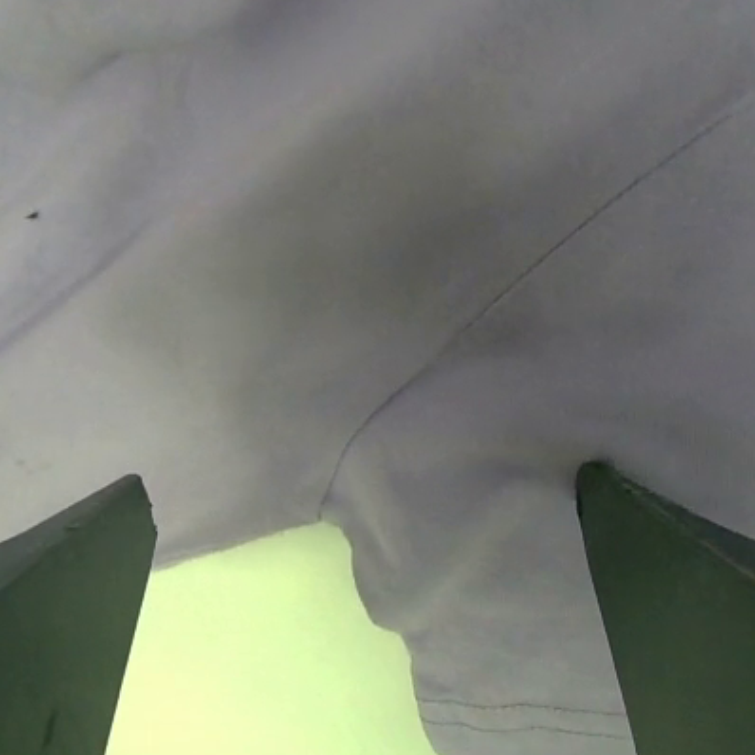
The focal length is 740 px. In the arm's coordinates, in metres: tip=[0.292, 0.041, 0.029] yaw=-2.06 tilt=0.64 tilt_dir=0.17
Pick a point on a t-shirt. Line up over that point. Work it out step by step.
T-shirt: pixel (361, 232)
Spot straight below the gripper: (404, 447)
Gap right in the picture ≈ -0.009 m
Gap up in the picture ≈ 0.047 m
Picture right, in the arm's axes = (cos(yaw), sin(yaw)) = (cos(-2.06), sin(-2.06)) = (-0.470, -0.883)
Picture up, in the arm's axes = (-sin(yaw), cos(yaw)) = (0.883, -0.470)
Move = gap right · picture right + gap up · picture up = -0.009 · (-0.470, -0.883) + 0.047 · (0.883, -0.470) = (0.046, -0.014) m
Target = tip + move = (0.292, 0.041) + (0.046, -0.014) = (0.338, 0.027) m
Length of the move = √(0.046² + (-0.014)²) = 0.048 m
Lined up before the move (within 0.02 m)? 0.048 ≥ 0.02, so no
